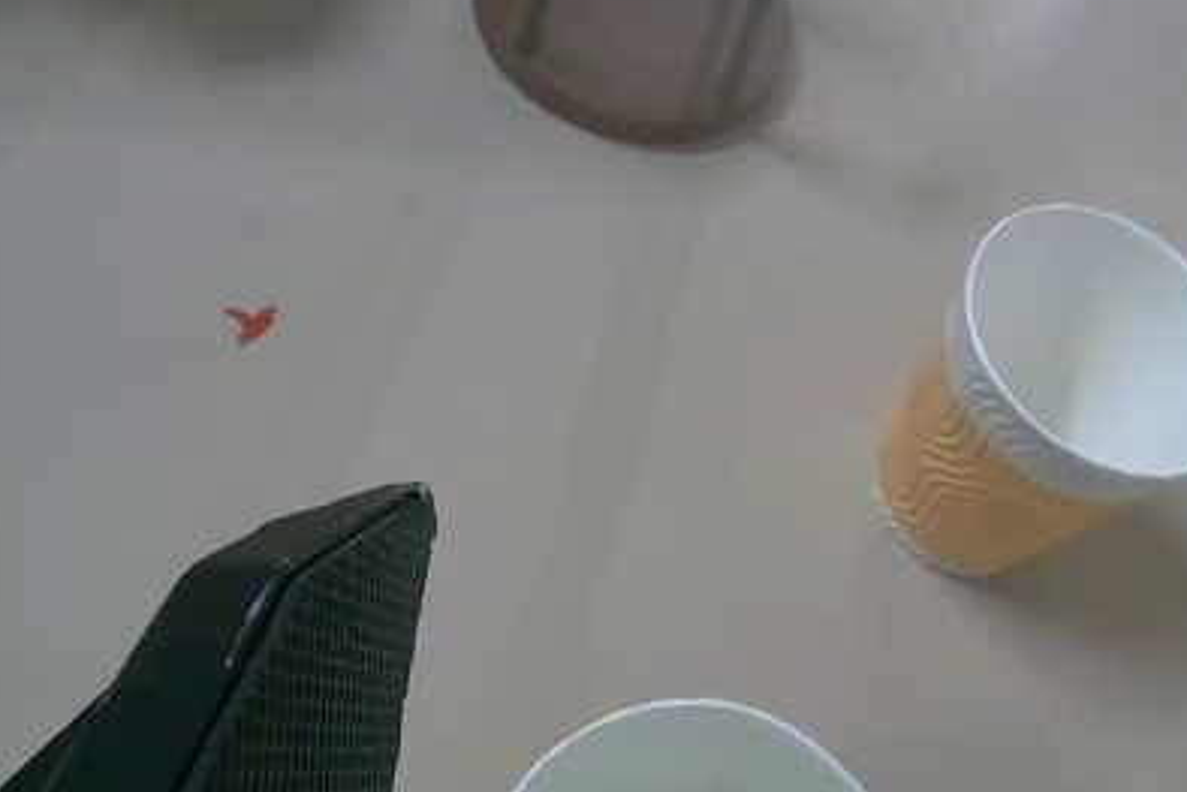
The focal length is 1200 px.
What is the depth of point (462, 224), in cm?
33.5
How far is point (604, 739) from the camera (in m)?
0.204
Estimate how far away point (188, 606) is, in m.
0.072
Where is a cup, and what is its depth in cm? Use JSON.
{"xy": [1086, 380], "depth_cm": 30.9}
